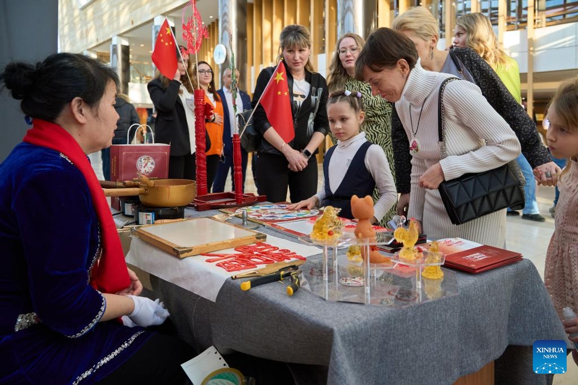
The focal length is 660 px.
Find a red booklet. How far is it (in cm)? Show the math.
Position in the image: (481, 259)
Opposite edges: (445, 262), (521, 255)
Apparent size = sqrt((521 - 445)^2 + (262 - 255)^2) = 76 px
True size ≈ 21.9 cm
Depth = focal length * true size / apparent size = 660 * 21.9 / 76 = 190.2 cm
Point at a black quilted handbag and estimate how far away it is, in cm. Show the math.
Position in the image: (477, 185)
Opposite edges: (439, 87), (495, 211)
Apparent size = sqrt((495 - 439)^2 + (211 - 87)^2) = 136 px
True size ≈ 46.2 cm
Depth = focal length * true size / apparent size = 660 * 46.2 / 136 = 224.2 cm
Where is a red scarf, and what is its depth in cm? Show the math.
Position in the image: (110, 238)
Opposite edges: (46, 120), (123, 288)
Apparent size = sqrt((123 - 46)^2 + (288 - 120)^2) = 185 px
True size ≈ 53.5 cm
Depth = focal length * true size / apparent size = 660 * 53.5 / 185 = 190.9 cm
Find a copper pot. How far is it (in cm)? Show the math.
Position in the image: (159, 192)
Opposite edges: (102, 190), (196, 192)
Apparent size = sqrt((196 - 102)^2 + (192 - 190)^2) = 94 px
True size ≈ 35.3 cm
Depth = focal length * true size / apparent size = 660 * 35.3 / 94 = 247.9 cm
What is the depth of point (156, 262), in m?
2.086
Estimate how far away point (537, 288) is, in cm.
192.1
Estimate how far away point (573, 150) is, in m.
2.287
